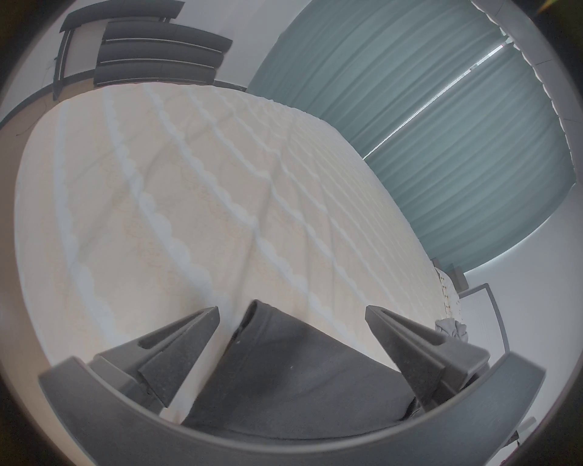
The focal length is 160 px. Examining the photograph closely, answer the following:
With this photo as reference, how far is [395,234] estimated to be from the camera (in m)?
0.552

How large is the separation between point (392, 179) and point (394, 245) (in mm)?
1104

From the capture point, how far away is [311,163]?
1.189ft

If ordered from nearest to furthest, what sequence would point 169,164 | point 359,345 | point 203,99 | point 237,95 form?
point 169,164 < point 359,345 < point 203,99 < point 237,95

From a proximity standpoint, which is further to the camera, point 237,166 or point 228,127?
point 228,127

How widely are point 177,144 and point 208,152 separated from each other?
0.043 metres

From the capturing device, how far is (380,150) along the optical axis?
1.197 m

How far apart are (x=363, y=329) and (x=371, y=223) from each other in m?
0.306

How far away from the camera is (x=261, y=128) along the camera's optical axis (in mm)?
304

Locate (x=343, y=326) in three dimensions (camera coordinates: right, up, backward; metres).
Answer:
(0.069, -0.124, -0.185)

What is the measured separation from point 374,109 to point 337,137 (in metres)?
0.724

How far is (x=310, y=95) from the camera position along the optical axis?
1.251m

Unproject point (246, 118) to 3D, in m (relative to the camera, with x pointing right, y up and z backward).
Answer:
(-0.097, 0.251, -0.290)

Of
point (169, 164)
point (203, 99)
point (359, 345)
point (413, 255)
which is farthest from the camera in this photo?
point (413, 255)

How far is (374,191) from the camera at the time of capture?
68.1 cm

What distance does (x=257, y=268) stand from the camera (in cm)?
15.5

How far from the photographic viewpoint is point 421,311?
0.408 meters

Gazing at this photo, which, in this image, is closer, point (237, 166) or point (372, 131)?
point (237, 166)

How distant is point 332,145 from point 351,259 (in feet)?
1.843

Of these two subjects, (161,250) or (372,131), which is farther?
(372,131)

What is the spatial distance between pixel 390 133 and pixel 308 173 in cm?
135.3

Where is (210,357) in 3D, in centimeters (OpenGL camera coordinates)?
(-6.1, -9.4, -9.1)

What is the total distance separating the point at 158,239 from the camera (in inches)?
4.23
